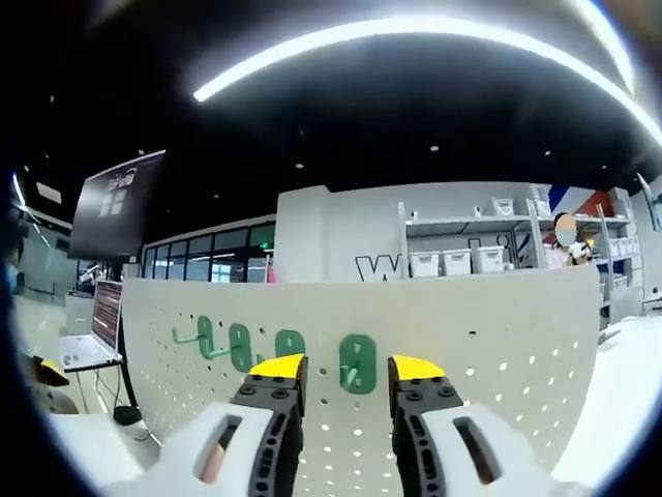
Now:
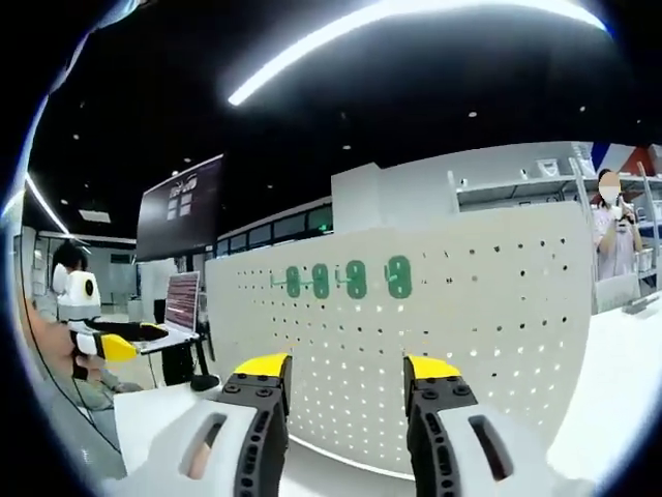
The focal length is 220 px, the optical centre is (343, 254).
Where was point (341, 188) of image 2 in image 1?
[287, 208]
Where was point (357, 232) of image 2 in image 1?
[299, 288]
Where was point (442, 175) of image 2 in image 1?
[392, 205]
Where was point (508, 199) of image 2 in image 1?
[457, 234]
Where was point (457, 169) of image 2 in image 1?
[409, 200]
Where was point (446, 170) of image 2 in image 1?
[397, 200]
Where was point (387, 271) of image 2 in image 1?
[343, 356]
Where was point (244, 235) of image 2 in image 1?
[185, 242]
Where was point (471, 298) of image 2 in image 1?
[466, 396]
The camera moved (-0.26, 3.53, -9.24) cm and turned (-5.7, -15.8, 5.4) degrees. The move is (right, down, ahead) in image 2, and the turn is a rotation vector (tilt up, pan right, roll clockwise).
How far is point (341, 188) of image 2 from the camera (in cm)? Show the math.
In image 1: (287, 208)
Lens distortion: small
Corrected for the turn = (287, 208) rotated by (5.7, 15.8, -5.4) degrees = (343, 189)
Disparity in x = 343 − 341 = 2 px, too small to triangulate
Depth by eye ≈ 308.1 cm
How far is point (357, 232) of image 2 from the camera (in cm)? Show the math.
In image 1: (299, 288)
Lens distortion: small
Corrected for the turn = (299, 288) rotated by (5.7, 15.8, -5.4) degrees = (363, 266)
Disparity in y = 266 − 232 = 34 px
Pixels from centre = 266 − 254 = 12 px
Depth = (focal length × move down − pixels from centre × move ahead) ÷ disparity = (220 × 3.53 − 12 × (-9.24)) ÷ 34 = (776.6 − (-110.88)) ÷ 34 = 887.48 ÷ 34 = 26.1 cm
